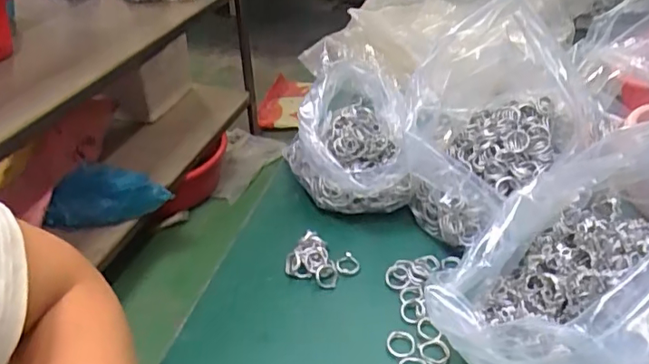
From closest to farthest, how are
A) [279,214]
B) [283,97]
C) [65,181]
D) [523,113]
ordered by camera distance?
1. [523,113]
2. [279,214]
3. [65,181]
4. [283,97]

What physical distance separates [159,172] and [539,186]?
136.1cm

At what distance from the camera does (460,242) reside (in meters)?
0.49

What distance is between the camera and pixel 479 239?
1.368ft

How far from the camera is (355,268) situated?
490 millimetres

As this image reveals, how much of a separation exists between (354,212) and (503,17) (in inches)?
9.31

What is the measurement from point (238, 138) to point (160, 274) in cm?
59.3

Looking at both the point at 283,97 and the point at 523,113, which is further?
the point at 283,97

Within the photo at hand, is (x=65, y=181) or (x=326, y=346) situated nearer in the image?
(x=326, y=346)

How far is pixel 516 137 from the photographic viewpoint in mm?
500

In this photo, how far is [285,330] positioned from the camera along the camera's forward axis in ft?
1.45

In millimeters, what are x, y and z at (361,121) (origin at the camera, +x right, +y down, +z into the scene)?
(37, -61, 548)

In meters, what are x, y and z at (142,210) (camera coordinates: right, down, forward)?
(-0.424, 0.067, 1.260)

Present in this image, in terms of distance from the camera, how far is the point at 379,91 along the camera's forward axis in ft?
1.86

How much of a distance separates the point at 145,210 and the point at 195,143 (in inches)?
17.27

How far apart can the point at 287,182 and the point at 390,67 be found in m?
0.28

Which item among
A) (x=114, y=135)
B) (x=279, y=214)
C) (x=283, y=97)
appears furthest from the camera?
(x=283, y=97)

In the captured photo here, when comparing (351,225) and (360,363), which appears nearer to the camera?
(360,363)

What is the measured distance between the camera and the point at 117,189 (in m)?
1.26

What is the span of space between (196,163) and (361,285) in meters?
1.14

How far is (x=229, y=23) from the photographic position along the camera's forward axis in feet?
7.30

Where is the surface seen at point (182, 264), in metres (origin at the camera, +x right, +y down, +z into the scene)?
(-0.406, 0.238, 1.548)

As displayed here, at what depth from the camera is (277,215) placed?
566mm
